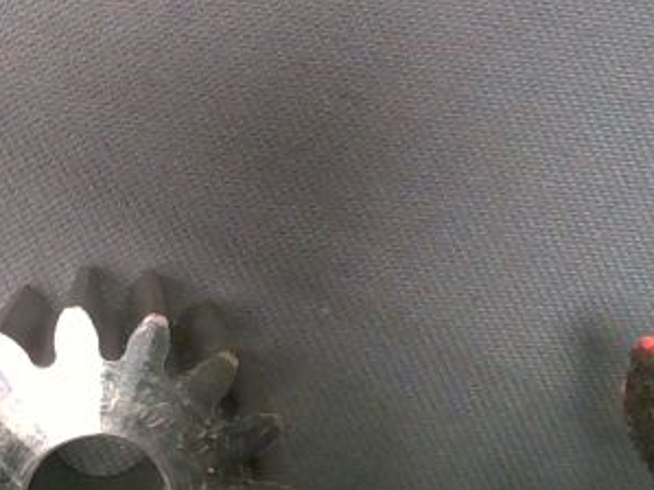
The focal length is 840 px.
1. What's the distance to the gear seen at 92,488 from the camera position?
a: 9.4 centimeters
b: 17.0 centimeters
a
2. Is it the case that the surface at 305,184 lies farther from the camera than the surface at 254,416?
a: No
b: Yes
b
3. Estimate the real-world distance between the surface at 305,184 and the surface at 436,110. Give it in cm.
2.0 centimeters.
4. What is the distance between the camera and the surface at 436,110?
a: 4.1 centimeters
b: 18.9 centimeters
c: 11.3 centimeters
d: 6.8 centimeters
c
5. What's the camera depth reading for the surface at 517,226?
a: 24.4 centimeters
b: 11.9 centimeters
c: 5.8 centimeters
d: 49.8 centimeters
b
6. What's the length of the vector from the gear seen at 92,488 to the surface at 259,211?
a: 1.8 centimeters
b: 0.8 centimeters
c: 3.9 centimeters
c
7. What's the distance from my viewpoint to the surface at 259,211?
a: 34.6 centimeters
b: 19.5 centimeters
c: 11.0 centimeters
c
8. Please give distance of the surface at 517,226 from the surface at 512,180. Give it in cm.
0.6 centimeters.
